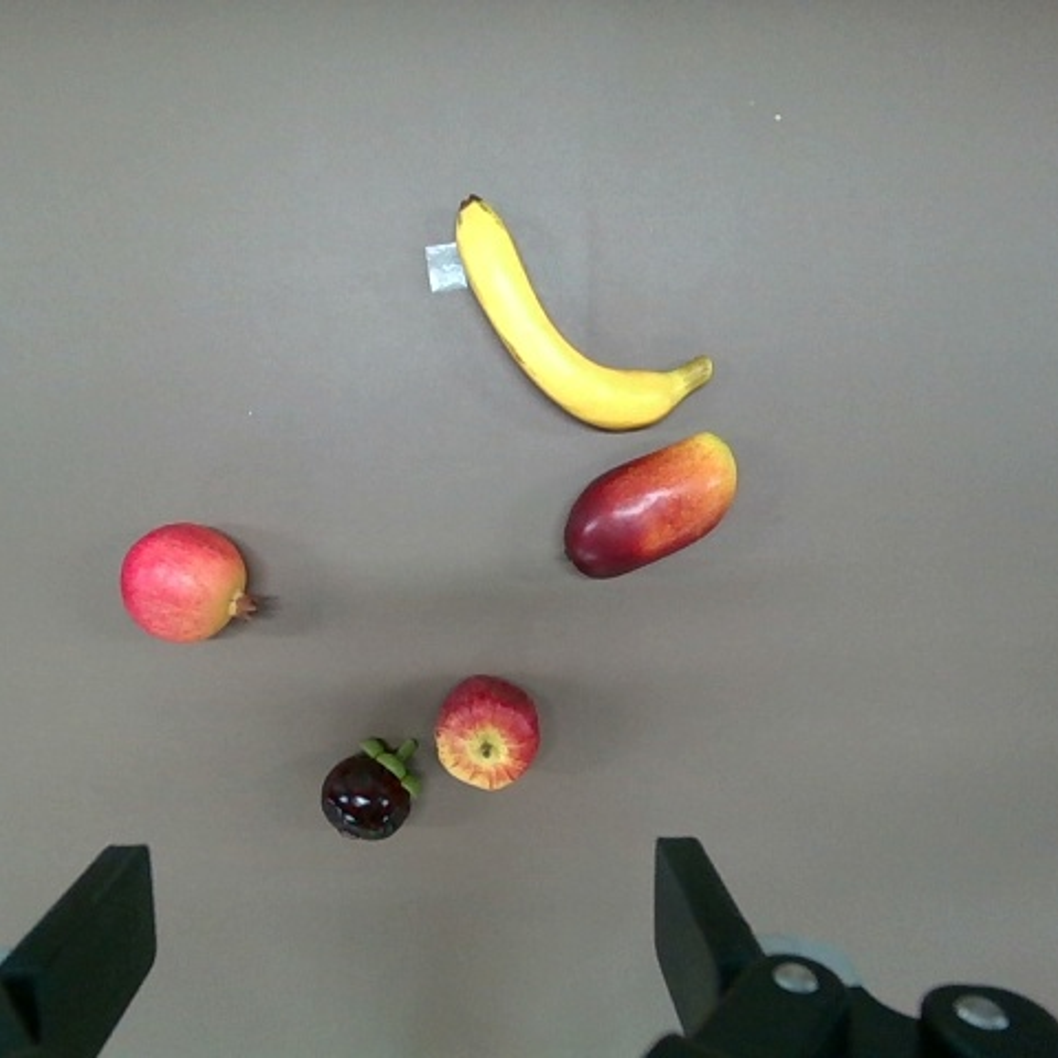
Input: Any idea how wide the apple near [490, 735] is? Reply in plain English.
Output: Width-wise, the apple near [490, 735] comes in at 68 mm.
